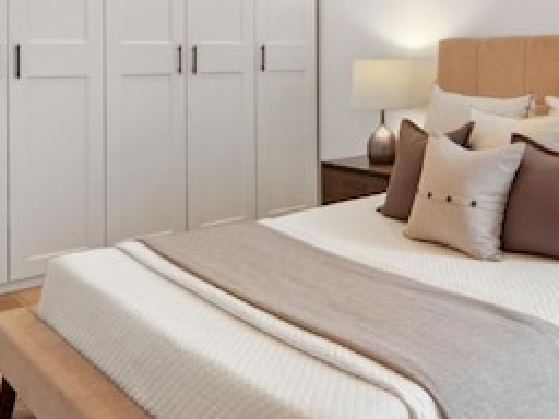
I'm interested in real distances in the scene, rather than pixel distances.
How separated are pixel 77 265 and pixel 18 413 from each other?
0.66 metres

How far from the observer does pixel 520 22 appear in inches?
129

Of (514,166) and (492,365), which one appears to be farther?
(514,166)

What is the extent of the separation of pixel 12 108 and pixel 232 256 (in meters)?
1.96

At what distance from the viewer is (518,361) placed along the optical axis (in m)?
1.53

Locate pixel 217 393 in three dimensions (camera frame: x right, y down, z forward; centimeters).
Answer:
(-12, 38, 155)

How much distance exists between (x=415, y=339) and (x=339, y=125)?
10.4ft

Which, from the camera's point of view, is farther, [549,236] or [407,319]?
[549,236]

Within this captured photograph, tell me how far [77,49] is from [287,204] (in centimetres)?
168

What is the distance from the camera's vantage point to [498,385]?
4.82 ft

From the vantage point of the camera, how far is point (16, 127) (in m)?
3.76

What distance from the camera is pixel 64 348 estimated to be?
219cm

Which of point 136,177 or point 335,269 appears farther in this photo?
point 136,177

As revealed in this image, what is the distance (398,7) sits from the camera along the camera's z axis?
399 cm

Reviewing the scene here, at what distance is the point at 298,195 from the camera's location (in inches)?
190

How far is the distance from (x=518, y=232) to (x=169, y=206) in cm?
253

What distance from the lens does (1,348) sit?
7.79ft

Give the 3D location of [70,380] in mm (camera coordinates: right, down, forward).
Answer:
(-524, 430, 1976)

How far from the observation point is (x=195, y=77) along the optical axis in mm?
4256

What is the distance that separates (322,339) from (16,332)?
1109 mm

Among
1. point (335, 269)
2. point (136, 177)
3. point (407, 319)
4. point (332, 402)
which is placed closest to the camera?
point (332, 402)

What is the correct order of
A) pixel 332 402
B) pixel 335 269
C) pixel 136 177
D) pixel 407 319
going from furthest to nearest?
pixel 136 177
pixel 335 269
pixel 407 319
pixel 332 402

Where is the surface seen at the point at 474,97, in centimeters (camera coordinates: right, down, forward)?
(96, -55, 329)
